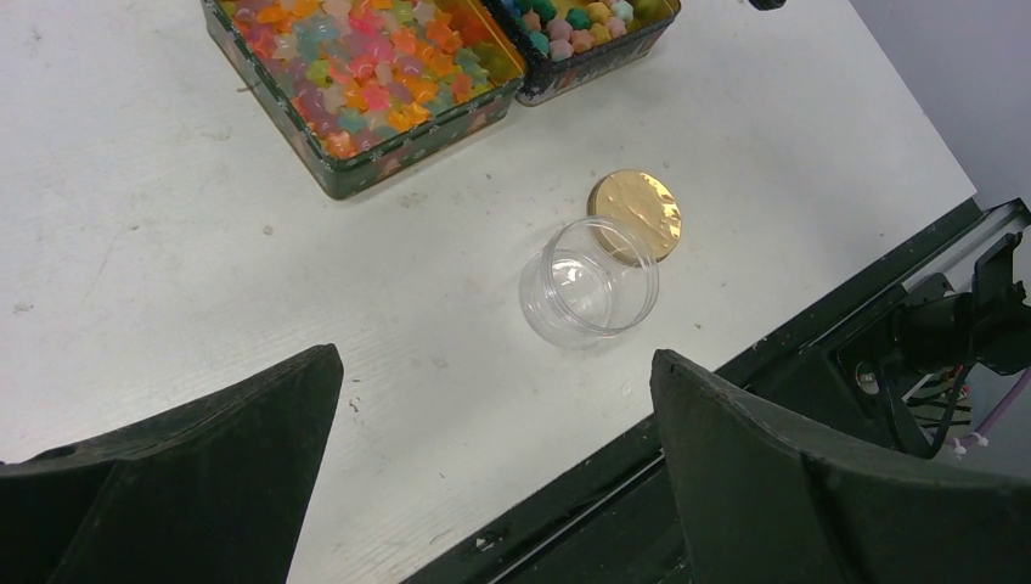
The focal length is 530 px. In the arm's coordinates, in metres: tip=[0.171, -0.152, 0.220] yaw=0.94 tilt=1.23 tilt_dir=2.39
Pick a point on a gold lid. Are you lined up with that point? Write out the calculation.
Gold lid: at (631, 197)
Where the gripper would land, going straight down: (396, 422)
Error right in the image: about 0.176 m
Error up in the image: about 0.189 m
Image right, in the arm's axes = (cos(yaw), sin(yaw)) = (cos(0.94), sin(0.94)) = (0.590, 0.808)
Image up, in the arm's axes = (-sin(yaw), cos(yaw)) = (-0.808, 0.590)
Move = error right * image right + error up * image up = 0.176 * (0.590, 0.808) + 0.189 * (-0.808, 0.590) = (-0.049, 0.254) m
New position = tip + move = (0.171, -0.152) + (-0.049, 0.254) = (0.122, 0.102) m
Distance to move = sqrt((-0.049)^2 + 0.254^2) = 0.259 m
Lined up (within 0.02 m)? 0.259 >= 0.02, so no
